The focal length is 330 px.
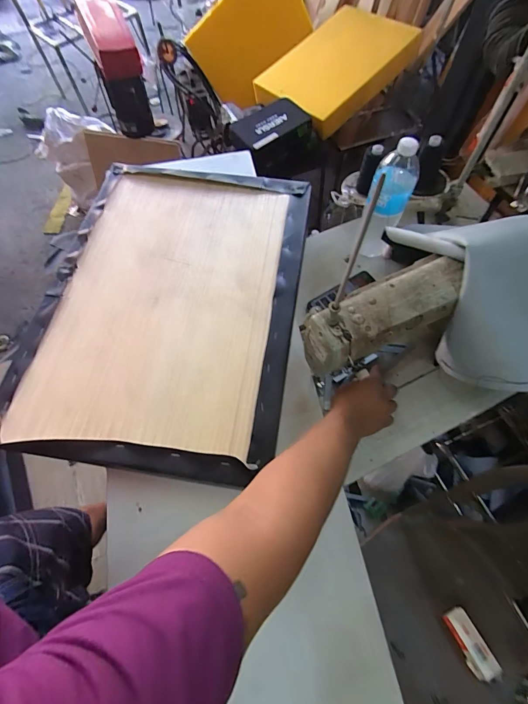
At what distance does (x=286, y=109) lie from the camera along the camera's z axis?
1372 mm

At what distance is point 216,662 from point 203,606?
0.029 metres

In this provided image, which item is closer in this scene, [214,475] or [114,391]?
[214,475]

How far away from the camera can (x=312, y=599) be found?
53.7 centimetres

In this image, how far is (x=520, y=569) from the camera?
694 millimetres

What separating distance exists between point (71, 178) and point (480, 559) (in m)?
2.365

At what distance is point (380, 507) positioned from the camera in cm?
118.8

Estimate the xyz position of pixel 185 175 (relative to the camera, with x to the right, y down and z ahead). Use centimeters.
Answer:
(-17.3, -39.1, 73.2)

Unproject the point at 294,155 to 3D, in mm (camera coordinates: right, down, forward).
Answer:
(133, -852, 1432)

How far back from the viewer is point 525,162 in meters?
0.863

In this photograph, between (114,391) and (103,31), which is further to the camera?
(103,31)

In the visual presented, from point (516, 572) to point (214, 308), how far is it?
83.2 centimetres

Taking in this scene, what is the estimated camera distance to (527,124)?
107.2 cm

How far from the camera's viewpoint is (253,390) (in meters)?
0.520

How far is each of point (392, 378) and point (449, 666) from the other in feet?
2.086

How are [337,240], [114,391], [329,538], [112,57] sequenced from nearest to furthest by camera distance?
1. [114,391]
2. [329,538]
3. [337,240]
4. [112,57]

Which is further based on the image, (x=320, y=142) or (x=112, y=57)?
(x=320, y=142)

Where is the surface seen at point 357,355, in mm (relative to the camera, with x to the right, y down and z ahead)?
(140, 5, 496)

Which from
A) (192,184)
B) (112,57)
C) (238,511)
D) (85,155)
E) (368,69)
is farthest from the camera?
(85,155)

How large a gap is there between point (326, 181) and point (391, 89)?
56.8cm

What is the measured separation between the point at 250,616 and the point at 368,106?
7.340 feet

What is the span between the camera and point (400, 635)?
0.739 meters

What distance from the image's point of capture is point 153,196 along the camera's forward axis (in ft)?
2.328
